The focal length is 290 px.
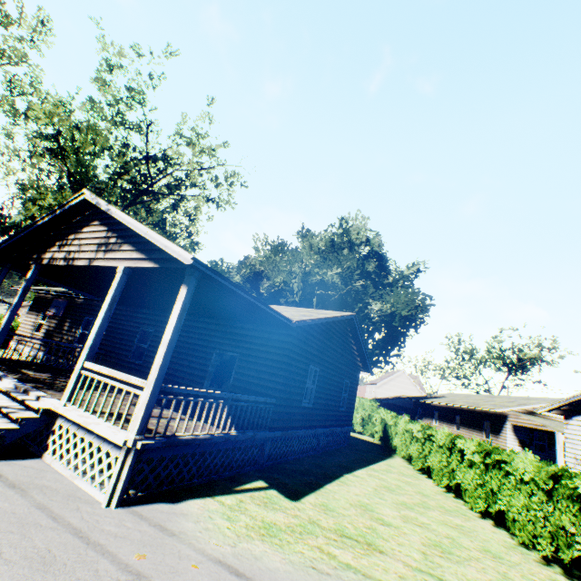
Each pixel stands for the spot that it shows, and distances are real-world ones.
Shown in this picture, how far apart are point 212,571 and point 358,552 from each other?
2958 mm

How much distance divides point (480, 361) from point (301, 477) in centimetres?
4942

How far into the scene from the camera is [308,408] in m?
11.9

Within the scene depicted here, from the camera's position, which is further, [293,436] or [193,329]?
[193,329]

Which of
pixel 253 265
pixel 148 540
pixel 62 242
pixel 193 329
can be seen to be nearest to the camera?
pixel 148 540

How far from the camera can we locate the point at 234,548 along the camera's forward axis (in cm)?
469

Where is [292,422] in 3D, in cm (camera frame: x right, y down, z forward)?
(8, 487, 1072)

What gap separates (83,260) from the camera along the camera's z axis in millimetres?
8508

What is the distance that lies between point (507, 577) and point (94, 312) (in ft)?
62.3

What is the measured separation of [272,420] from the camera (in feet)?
31.0

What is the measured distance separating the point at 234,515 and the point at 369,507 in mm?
4263

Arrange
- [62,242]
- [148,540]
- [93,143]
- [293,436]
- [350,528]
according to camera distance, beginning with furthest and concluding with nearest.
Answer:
[93,143] → [293,436] → [62,242] → [350,528] → [148,540]

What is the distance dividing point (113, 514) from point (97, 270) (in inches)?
249

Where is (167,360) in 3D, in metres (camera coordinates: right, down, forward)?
(-2.44, 1.40, 5.77)

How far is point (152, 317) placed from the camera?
1388cm

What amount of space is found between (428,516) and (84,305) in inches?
745

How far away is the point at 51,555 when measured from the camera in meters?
3.65

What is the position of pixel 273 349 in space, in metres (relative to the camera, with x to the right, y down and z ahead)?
(-0.60, 2.13, 10.38)

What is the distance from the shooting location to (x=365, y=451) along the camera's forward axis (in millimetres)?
16781

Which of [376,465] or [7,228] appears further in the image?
[7,228]

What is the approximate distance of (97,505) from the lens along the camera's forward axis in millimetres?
4973

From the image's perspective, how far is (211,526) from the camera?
16.9 ft

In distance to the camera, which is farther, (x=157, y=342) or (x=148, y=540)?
(x=157, y=342)
